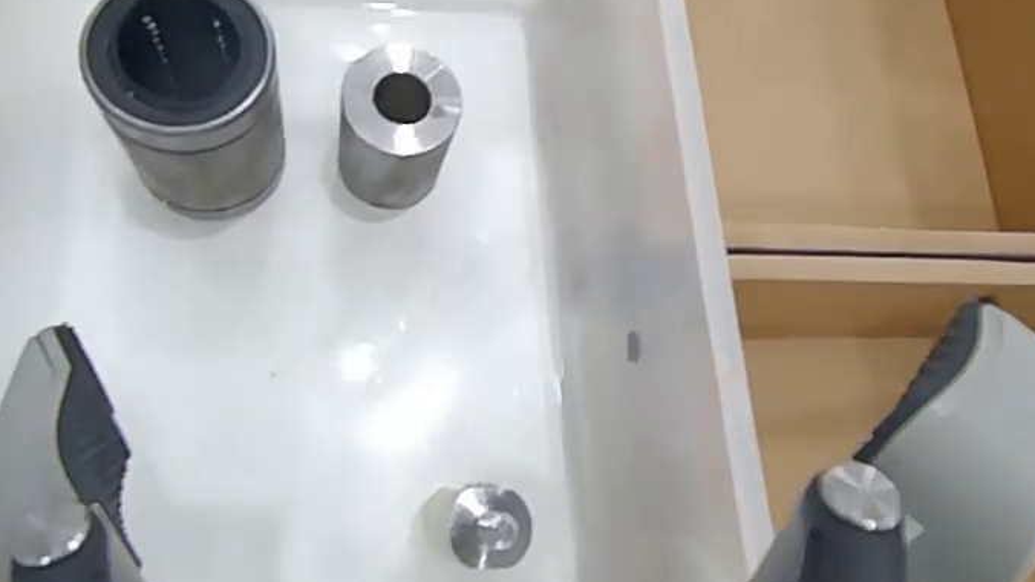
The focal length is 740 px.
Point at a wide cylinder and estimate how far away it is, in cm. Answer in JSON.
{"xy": [176, 54], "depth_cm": 22.7}
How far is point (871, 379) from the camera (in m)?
0.291
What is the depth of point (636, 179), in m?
0.219
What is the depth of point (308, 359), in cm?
25.5
